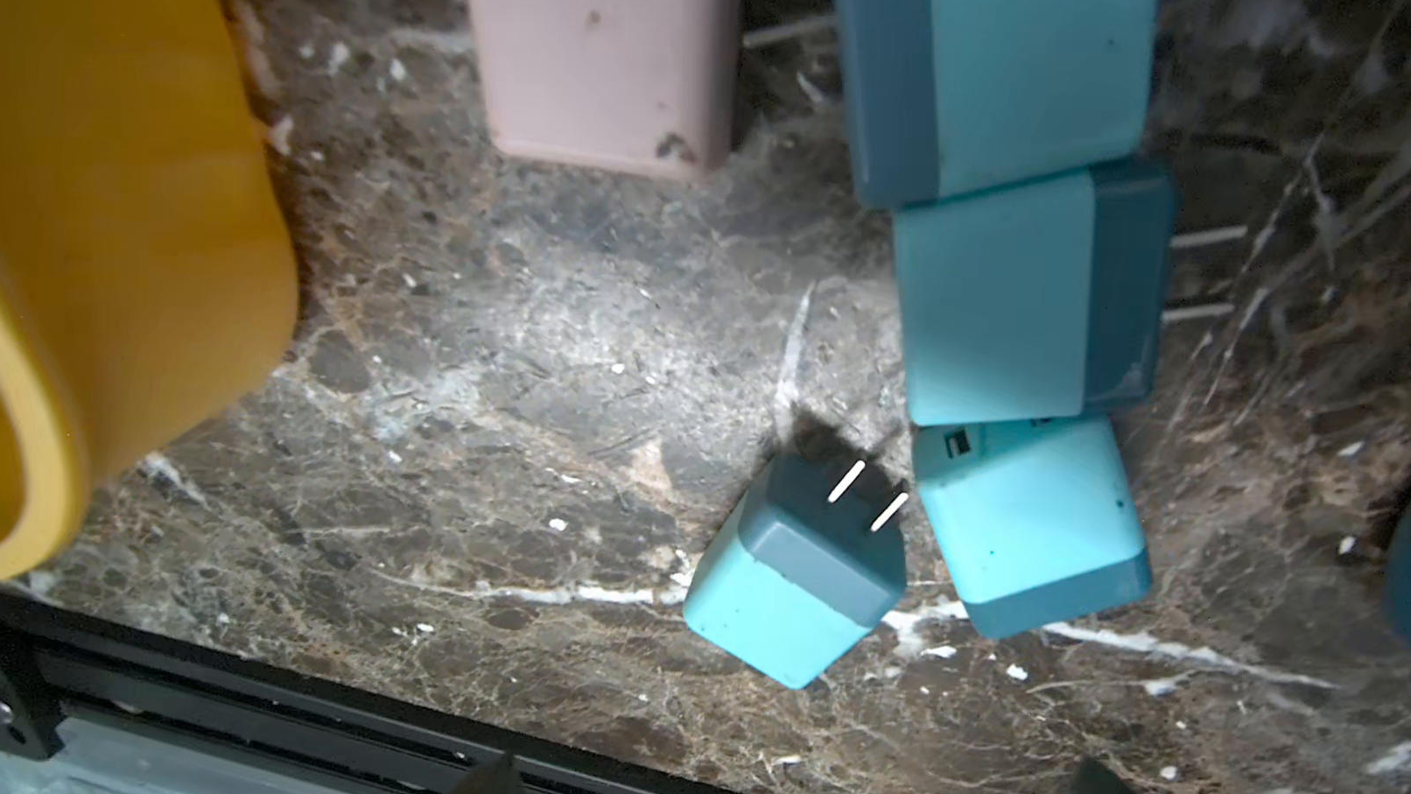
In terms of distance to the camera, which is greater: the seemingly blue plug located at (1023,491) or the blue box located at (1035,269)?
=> the seemingly blue plug
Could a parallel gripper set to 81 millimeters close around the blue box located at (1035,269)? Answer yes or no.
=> yes
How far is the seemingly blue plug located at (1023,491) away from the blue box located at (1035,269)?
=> 43 millimeters
